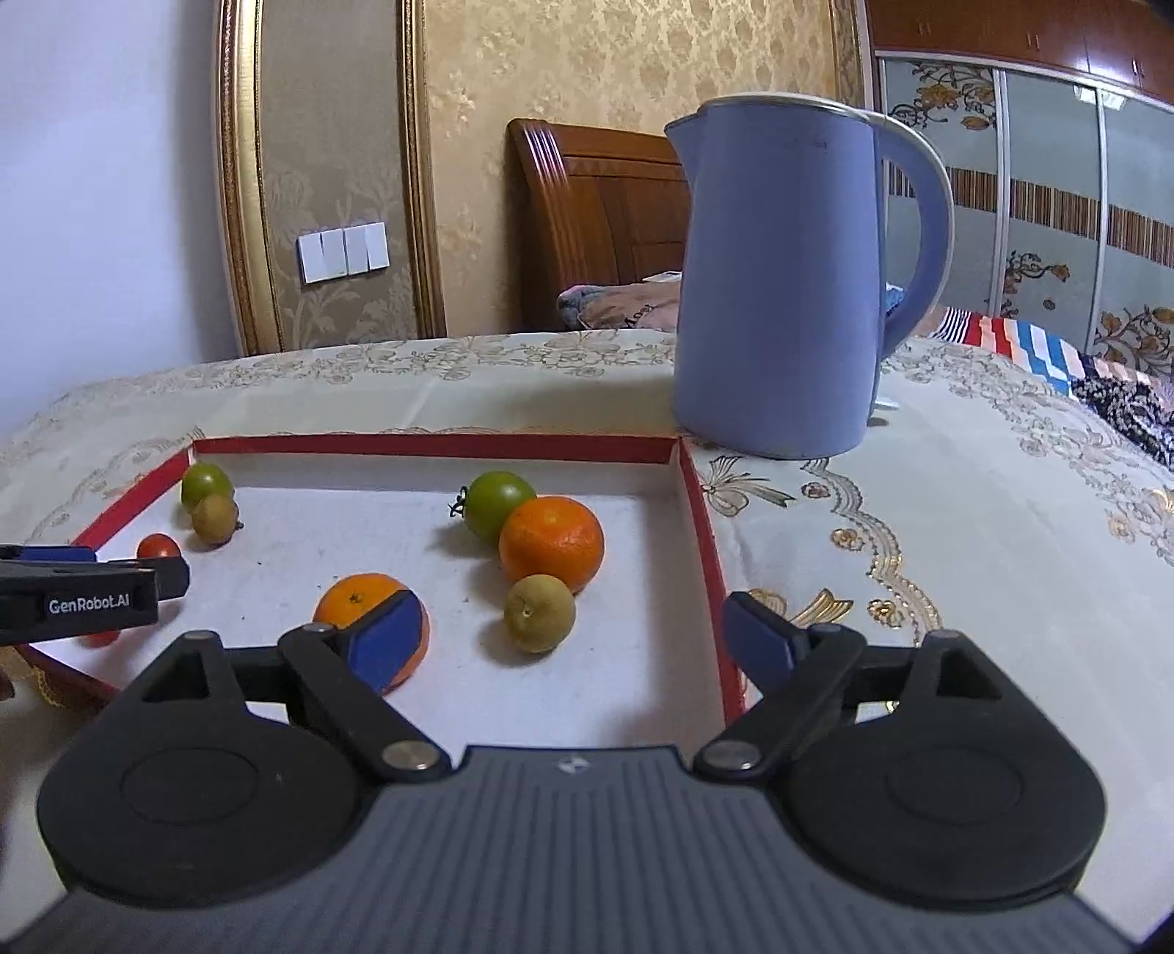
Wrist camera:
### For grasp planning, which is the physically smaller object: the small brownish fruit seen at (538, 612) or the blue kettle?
the small brownish fruit

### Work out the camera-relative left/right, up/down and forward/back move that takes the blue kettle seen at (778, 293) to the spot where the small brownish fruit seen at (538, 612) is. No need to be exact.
left by 14 centimetres, then down by 15 centimetres, then back by 11 centimetres

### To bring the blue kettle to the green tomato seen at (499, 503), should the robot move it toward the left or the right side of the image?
left

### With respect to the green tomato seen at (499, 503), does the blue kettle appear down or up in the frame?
up

